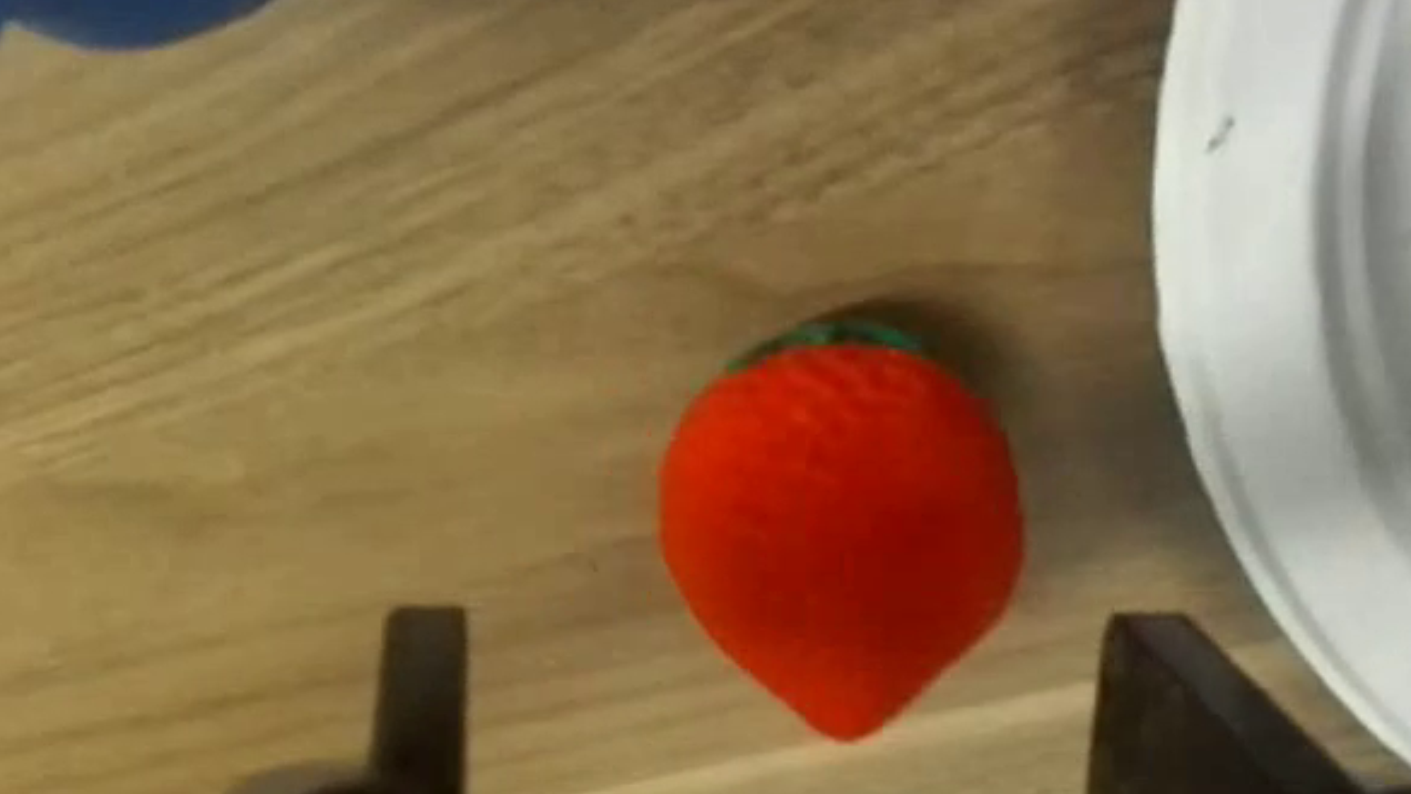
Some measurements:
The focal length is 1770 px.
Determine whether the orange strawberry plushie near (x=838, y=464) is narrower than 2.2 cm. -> no
